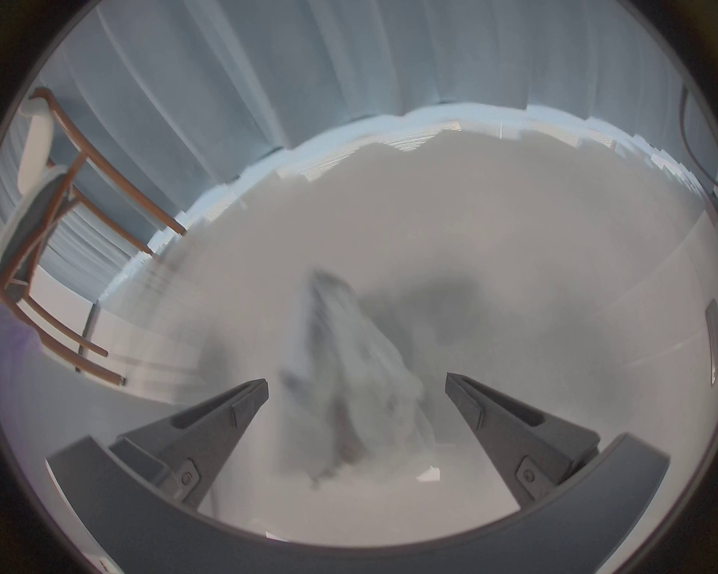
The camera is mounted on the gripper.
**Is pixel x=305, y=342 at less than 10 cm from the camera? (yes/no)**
No.

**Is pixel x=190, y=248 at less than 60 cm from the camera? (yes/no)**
Yes.

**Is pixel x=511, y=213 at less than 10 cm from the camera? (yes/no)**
No.

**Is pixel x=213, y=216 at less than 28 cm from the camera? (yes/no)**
No.

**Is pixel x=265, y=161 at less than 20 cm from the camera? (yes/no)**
No.

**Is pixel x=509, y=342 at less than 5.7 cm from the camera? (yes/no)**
No.

